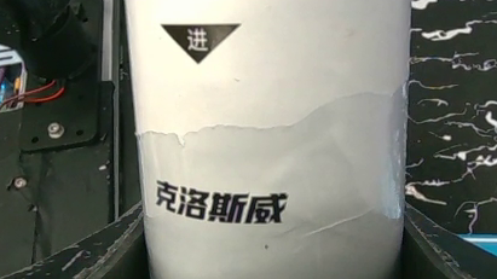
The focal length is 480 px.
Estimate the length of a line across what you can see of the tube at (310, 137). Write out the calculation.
Actual size ≈ 5.2 cm
Endpoints: (137, 137), (405, 137)
Size in pixels = 405 - 137 = 268 px
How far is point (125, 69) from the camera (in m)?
0.484
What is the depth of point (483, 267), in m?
0.087
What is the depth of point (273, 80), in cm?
7.4
